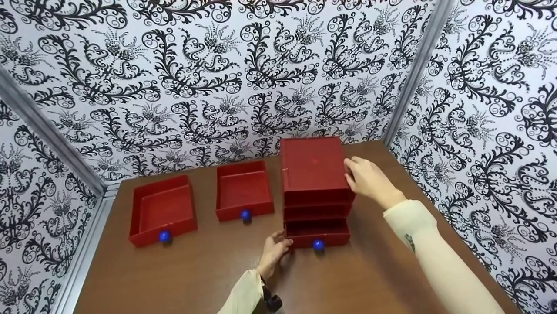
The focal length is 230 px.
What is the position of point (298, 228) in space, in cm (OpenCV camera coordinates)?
(6.6, 22.9, 71.0)

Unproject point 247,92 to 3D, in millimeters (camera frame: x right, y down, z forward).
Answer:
(-93, -196, 711)

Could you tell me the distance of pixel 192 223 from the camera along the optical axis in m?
0.713

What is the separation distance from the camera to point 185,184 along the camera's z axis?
31.31 inches

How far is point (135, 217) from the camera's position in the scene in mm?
762

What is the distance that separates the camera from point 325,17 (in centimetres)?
60.5

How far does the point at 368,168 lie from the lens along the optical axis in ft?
1.671

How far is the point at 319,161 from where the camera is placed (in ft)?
2.114

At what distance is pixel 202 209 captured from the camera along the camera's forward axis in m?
0.777

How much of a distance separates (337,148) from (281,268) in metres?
0.383

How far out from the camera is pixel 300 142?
0.677m

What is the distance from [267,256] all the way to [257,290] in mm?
74

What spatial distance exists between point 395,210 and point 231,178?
58.6cm

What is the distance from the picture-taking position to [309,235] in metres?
0.645

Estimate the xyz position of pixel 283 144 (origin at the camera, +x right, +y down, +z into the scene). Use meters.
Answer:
(0.019, -0.032, 0.679)

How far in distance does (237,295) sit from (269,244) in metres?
0.147

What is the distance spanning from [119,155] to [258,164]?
19.37 inches
